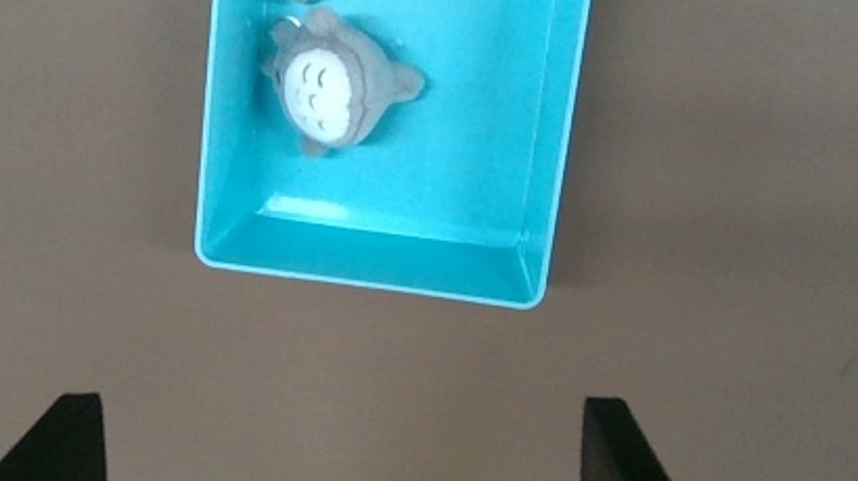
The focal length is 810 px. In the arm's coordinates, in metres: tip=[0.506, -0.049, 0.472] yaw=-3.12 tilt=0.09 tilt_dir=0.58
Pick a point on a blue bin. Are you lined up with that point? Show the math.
Blue bin: at (574, 47)
Going straight down, the gripper lands at: (427, 135)
Gap right in the picture ≈ 0.099 m
Gap up in the picture ≈ 0.069 m
Picture right, in the arm's axes = (cos(yaw), sin(yaw)) = (cos(-3.12), sin(-3.12)) = (-1.000, -0.022)
Picture up, in the arm's axes = (-sin(yaw), cos(yaw)) = (0.022, -1.000)
Move = gap right * picture right + gap up * picture up = 0.099 * (-1.000, -0.022) + 0.069 * (0.022, -1.000) = (-0.097, -0.071) m
Target = tip + move = (0.506, -0.049) + (-0.097, -0.071) = (0.409, -0.120) m
Length of the move = sqrt((-0.097)^2 + (-0.071)^2) = 0.120 m
Lined up (within 0.02 m)? 0.120 >= 0.02, so no
